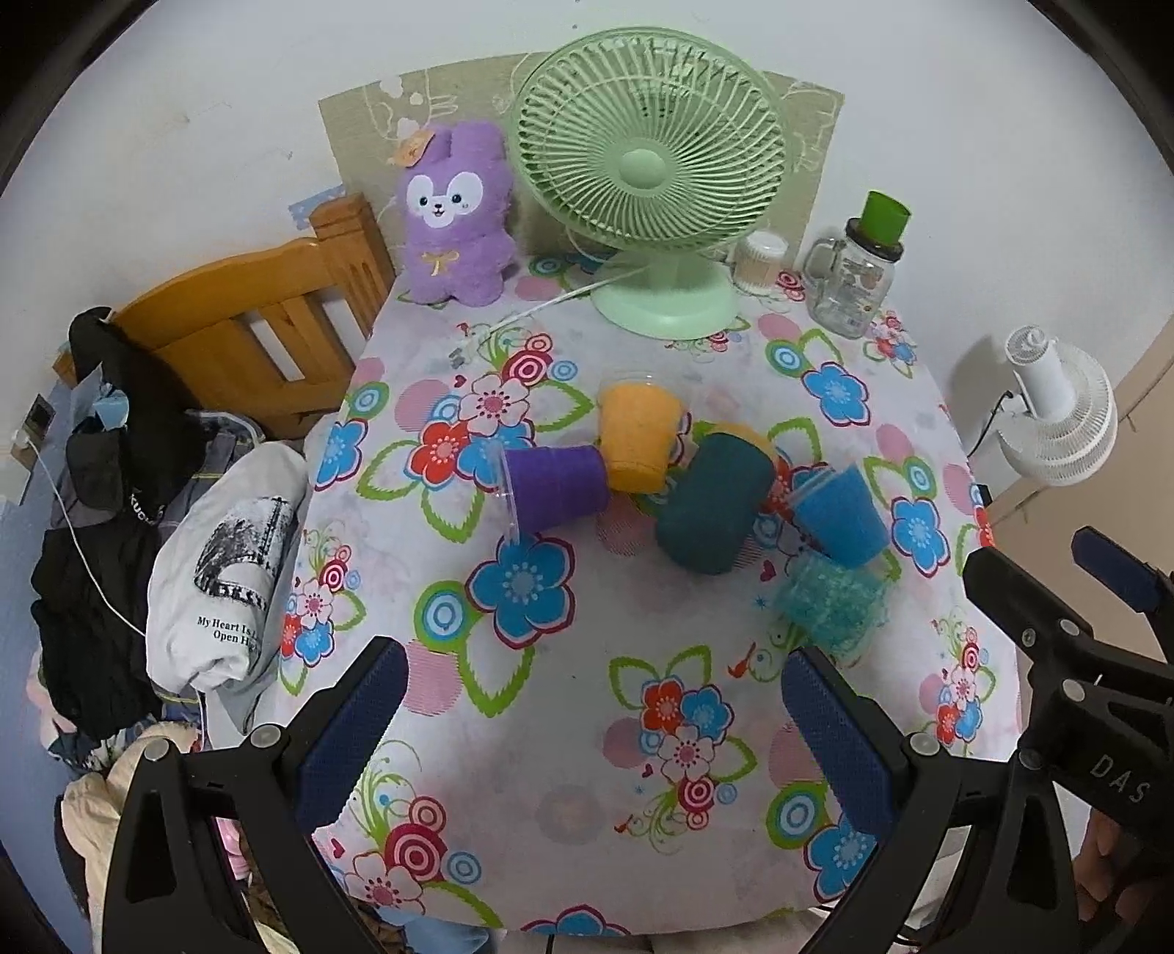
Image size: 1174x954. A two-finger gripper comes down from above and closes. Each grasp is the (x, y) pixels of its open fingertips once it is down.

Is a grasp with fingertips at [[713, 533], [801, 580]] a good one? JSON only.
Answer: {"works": false, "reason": "finger_hits_object"}

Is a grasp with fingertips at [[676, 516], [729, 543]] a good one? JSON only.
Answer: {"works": false, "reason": "too_narrow"}

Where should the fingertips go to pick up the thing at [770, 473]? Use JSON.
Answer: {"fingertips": [[675, 475], [762, 522]]}

